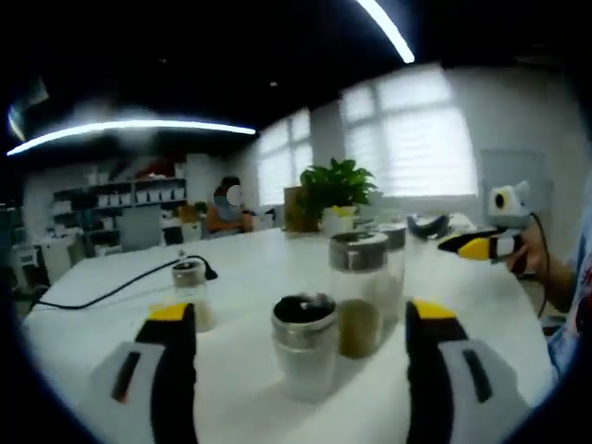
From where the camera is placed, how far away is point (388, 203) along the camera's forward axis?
2236 millimetres

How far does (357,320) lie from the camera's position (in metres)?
0.148

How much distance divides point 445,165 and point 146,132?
559.1 cm

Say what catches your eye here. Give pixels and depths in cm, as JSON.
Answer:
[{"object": "short seasoning bottle", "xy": [304, 351], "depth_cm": 10.0}, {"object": "white table", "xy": [250, 268], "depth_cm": 47.4}]

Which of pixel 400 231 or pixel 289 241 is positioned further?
pixel 289 241

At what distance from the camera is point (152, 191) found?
12.041 feet

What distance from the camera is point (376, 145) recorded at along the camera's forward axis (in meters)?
2.290

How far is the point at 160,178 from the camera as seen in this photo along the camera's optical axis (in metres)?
3.772

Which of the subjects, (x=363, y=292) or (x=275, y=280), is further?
(x=275, y=280)

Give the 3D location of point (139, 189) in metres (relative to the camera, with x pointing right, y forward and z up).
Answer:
(-3.963, 3.425, 0.742)

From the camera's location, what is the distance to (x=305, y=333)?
0.327 feet

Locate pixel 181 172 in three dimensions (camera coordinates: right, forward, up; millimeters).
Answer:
(-3133, 4241, 1231)

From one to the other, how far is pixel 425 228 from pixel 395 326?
1.782 ft

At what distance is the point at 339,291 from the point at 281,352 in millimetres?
72

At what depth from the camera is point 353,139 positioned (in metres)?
2.531

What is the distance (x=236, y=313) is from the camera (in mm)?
255

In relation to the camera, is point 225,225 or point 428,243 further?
point 225,225

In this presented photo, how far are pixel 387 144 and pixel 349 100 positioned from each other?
3.182ft
